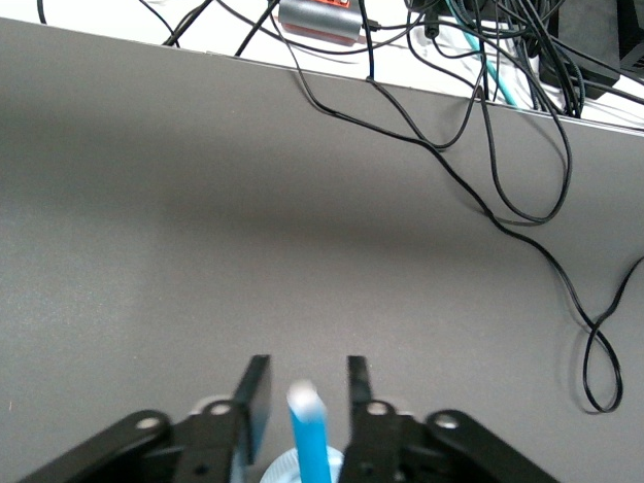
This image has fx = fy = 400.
If you measured from the camera, would the surface at 314,93 or the blue marker at 309,440 be closer? Answer: blue marker at 309,440
depth from camera for the surface at 76,125
Give it in centimeters. Number only. Answer: 36.3
Could you estimate how far the surface at 304,94 is from the camera (centimeters)? Number only. Answer: 41.5
Does the surface at 92,117 sit beyond the 29 centimeters mark from the camera? (Y/N) Answer: Y.
What's the depth to the surface at 234,269 (centimeters)? Number only. Answer: 33.6
Report the point-to-point distance between the blue marker at 309,440 and the surface at 76,125. Give it in centimeters. Number only. Answer: 36.2
Find the distance between the surface at 333,289 and the camera. Give it in centimeters. Number only. Answer: 34.3
